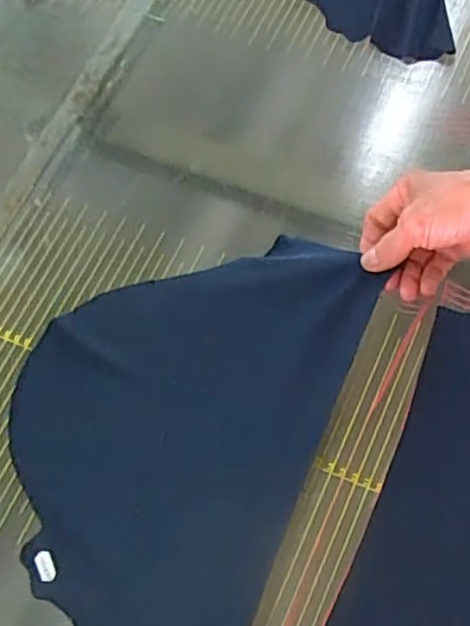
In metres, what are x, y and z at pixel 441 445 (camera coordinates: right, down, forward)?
(0.165, 0.107, 0.482)

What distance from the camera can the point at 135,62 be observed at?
2.176ft

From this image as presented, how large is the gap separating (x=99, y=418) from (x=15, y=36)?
42.3 centimetres

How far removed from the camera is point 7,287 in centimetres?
58.3

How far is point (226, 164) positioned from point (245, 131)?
0.037 meters

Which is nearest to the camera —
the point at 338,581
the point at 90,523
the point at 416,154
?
the point at 338,581

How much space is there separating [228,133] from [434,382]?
0.317m

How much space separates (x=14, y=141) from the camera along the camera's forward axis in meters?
0.651

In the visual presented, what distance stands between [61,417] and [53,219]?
0.608ft

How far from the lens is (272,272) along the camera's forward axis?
0.521 meters

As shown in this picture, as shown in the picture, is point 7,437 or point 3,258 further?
point 3,258

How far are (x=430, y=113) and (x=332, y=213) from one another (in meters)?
0.128

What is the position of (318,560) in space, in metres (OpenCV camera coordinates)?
(0.062, 0.184, 0.450)

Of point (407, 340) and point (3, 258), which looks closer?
point (407, 340)

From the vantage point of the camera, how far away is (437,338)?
19.54 inches

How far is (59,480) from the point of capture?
502 millimetres

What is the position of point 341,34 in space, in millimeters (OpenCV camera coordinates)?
(107, -270, 632)

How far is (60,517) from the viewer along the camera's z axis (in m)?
0.491

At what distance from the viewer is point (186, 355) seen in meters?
0.524

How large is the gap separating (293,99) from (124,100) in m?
0.164

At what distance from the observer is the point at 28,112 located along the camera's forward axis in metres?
0.674

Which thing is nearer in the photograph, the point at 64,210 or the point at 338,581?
the point at 338,581

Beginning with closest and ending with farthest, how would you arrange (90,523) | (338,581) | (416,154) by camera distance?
1. (338,581)
2. (90,523)
3. (416,154)
